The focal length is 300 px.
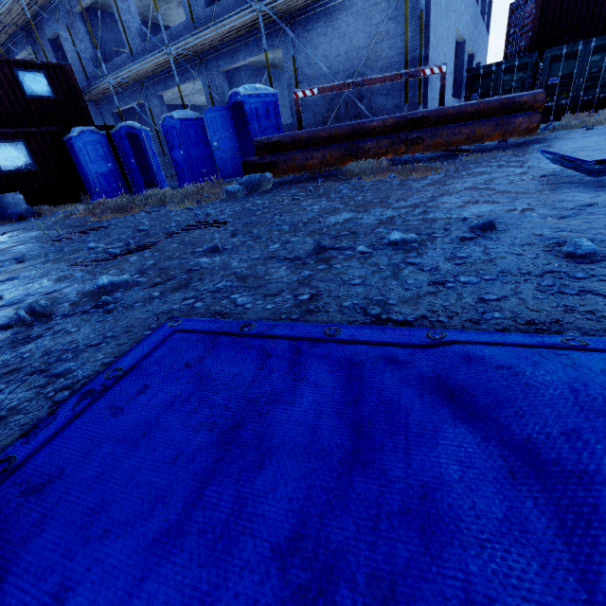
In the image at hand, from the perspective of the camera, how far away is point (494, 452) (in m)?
0.69

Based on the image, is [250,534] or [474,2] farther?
[474,2]

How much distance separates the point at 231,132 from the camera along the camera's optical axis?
9023 millimetres

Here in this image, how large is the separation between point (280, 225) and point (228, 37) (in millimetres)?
10967

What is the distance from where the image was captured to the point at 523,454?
67cm

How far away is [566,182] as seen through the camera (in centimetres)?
301

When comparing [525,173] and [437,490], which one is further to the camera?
[525,173]

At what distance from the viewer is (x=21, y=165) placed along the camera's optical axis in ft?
33.3

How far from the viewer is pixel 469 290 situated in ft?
4.63

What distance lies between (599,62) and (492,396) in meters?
17.2

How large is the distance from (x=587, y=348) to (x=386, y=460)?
71 cm

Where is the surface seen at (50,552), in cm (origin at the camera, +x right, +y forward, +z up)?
(-54, 65, -53)

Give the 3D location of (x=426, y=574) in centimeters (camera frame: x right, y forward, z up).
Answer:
(21, 52, -47)

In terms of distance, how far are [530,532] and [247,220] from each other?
3840 millimetres

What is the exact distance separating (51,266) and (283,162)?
5.21 m

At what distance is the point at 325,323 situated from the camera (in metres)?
1.29

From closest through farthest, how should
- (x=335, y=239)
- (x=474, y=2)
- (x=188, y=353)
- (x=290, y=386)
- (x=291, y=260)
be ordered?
(x=290, y=386) → (x=188, y=353) → (x=291, y=260) → (x=335, y=239) → (x=474, y=2)

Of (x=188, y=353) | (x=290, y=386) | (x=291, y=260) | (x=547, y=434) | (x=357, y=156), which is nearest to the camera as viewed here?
(x=547, y=434)

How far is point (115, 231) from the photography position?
4.90m

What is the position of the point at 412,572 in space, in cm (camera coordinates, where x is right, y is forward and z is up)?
(19, 53, -47)

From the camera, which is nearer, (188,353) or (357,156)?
(188,353)

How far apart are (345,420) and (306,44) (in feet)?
40.7

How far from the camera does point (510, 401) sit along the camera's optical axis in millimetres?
776
